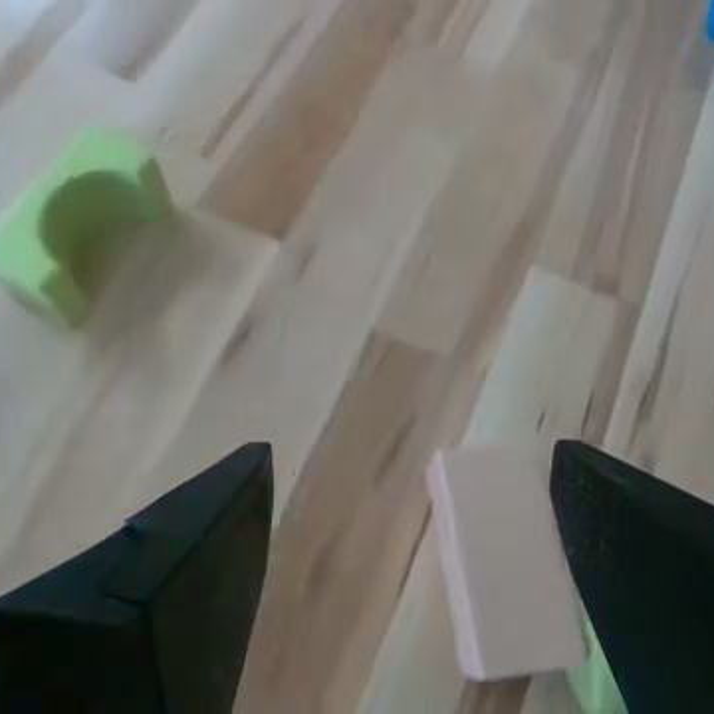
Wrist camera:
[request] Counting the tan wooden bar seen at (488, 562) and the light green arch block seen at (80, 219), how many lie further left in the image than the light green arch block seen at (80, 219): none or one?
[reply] none
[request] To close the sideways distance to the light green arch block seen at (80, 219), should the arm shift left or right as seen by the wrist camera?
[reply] left
